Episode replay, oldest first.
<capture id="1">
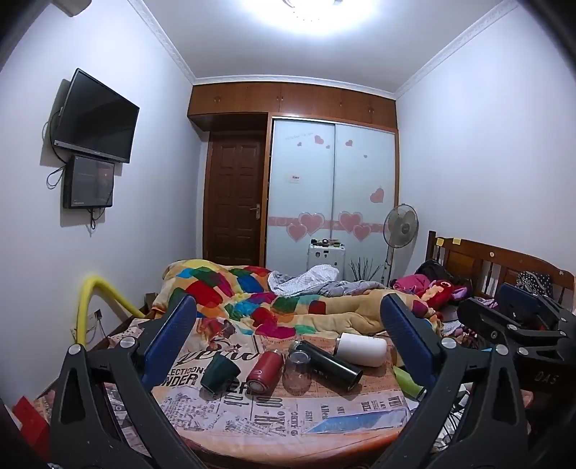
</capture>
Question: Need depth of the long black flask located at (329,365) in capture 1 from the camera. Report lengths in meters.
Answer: 0.45 meters

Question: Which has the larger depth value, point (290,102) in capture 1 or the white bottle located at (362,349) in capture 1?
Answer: point (290,102) in capture 1

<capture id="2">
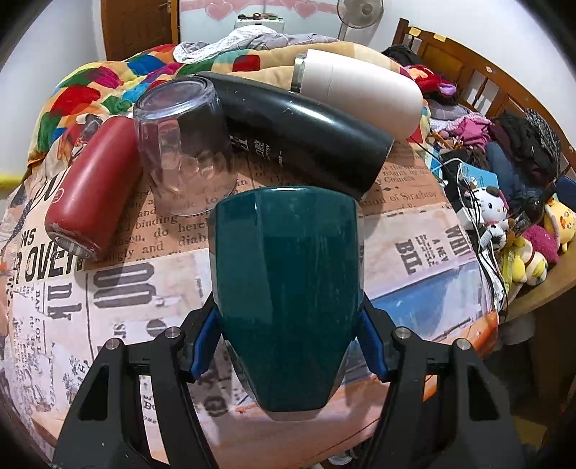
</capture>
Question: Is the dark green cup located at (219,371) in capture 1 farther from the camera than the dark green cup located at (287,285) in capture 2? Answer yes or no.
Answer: yes

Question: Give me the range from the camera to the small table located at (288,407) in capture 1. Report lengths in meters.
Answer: 0.37 meters

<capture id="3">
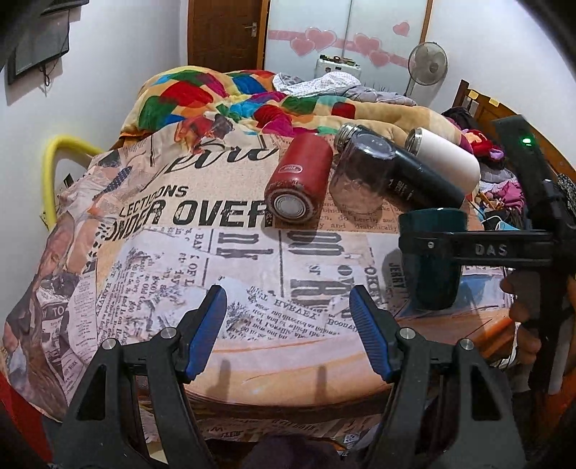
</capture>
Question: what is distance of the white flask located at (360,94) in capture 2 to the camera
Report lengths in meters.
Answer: 0.17 meters

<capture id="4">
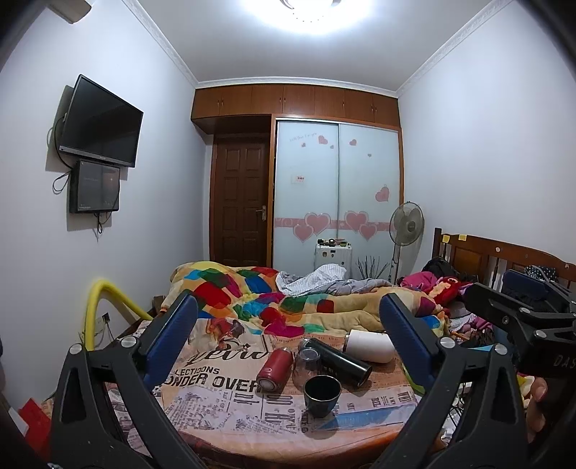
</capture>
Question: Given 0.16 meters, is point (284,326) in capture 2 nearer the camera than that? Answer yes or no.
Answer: yes

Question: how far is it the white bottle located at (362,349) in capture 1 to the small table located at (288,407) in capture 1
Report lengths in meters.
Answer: 0.24 meters

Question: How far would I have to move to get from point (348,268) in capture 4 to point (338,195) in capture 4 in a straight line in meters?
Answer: 0.80 meters

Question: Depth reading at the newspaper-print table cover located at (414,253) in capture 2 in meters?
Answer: 0.16 meters

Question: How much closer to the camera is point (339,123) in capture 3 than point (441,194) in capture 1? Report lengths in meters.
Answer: 0.92 meters

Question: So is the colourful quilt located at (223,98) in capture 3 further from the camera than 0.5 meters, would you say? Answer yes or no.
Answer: yes

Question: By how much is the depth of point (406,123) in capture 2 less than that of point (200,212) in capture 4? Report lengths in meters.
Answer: 2.68 meters

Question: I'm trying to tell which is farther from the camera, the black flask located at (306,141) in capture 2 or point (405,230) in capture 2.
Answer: point (405,230) in capture 2

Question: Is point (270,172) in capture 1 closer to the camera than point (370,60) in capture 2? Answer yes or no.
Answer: no

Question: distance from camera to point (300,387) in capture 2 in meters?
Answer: 0.08 meters

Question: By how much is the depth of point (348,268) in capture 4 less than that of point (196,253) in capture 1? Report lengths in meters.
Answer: 0.88 meters

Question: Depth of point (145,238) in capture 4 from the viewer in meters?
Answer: 1.59 meters

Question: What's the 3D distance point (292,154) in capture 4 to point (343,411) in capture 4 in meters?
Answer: 2.34 meters

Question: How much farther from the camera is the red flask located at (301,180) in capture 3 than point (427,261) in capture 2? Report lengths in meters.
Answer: 0.04 meters

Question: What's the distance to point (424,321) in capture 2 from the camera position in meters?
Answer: 0.13 meters

